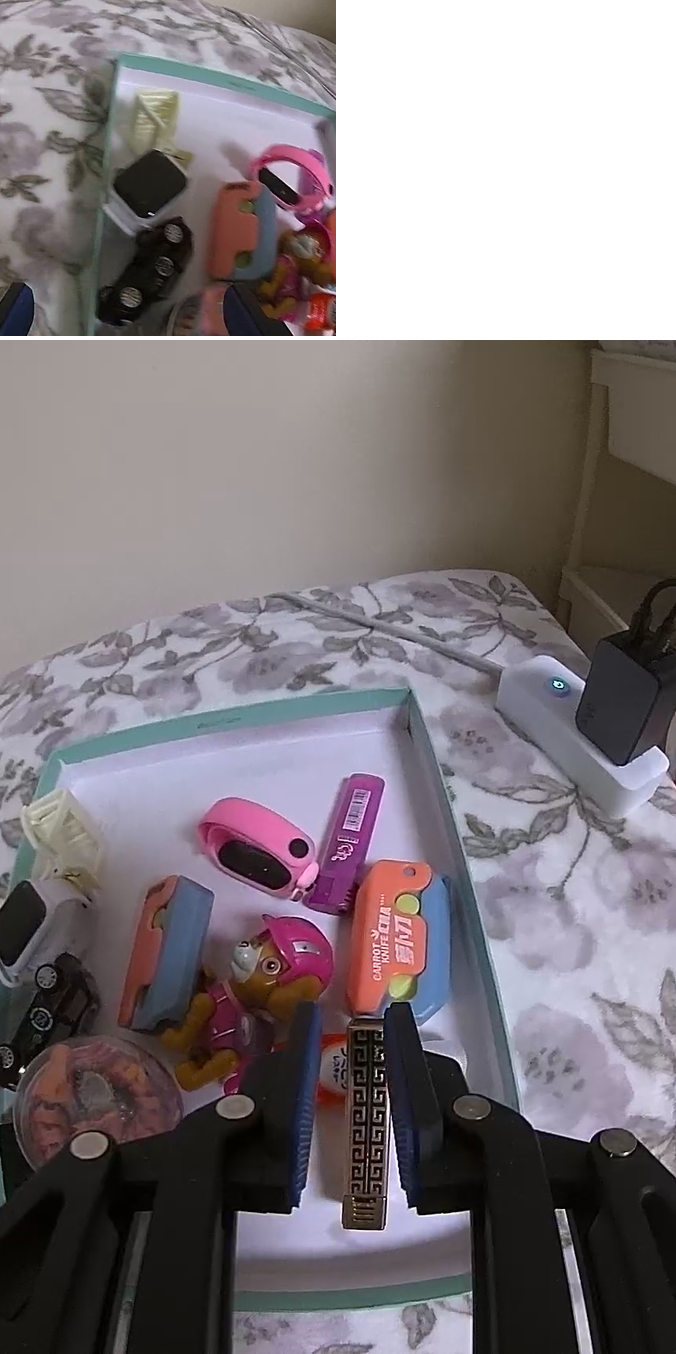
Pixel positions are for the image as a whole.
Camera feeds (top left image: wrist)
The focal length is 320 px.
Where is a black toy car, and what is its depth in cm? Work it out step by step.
Pixel: (149, 269)
Opposite edges: (112, 325), (184, 221)
Apparent size = √((184 - 112)² + (325 - 221)²) = 126 px
Real size ≈ 7.1 cm
Distance = focal length × real size / apparent size = 320 × 7.1 / 126 = 18.0 cm
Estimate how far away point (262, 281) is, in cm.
17.9
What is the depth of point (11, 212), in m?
0.203
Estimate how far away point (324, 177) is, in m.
0.198
